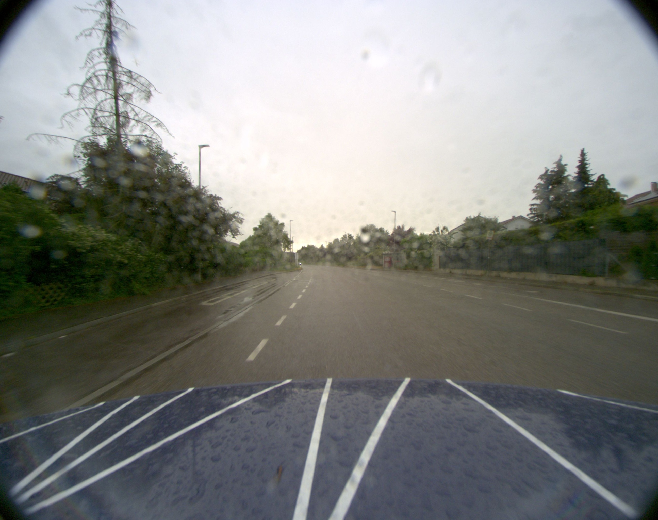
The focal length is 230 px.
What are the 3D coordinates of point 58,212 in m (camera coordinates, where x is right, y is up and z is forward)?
(-12.20, 2.26, 10.37)

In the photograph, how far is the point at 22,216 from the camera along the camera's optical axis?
6019 mm

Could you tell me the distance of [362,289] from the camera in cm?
1321

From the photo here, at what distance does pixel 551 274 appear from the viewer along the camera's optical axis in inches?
482

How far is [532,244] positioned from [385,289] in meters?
9.05

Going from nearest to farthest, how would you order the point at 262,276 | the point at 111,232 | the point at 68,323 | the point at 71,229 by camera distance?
the point at 68,323
the point at 71,229
the point at 111,232
the point at 262,276

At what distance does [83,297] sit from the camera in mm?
7278

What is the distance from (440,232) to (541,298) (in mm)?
15666

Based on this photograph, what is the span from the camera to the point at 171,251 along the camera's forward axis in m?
12.0

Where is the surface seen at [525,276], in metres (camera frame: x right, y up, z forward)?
(11.57, -0.80, 13.70)

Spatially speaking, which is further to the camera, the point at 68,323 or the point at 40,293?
the point at 40,293

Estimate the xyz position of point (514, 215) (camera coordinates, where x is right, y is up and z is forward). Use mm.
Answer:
(53175, 13491, 66809)

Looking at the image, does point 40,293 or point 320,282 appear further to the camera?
point 320,282

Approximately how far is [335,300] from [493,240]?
1370 centimetres

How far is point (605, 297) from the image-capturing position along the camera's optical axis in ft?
27.5

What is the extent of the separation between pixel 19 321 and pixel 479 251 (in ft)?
75.2

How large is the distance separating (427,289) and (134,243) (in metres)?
14.5

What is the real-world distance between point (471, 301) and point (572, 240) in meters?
7.32

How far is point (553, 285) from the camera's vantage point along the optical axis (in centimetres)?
1144

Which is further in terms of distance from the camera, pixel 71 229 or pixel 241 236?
pixel 241 236

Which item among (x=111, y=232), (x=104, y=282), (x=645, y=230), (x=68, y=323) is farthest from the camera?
(x=645, y=230)

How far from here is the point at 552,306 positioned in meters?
7.34

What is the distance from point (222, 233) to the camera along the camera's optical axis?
40.2 ft
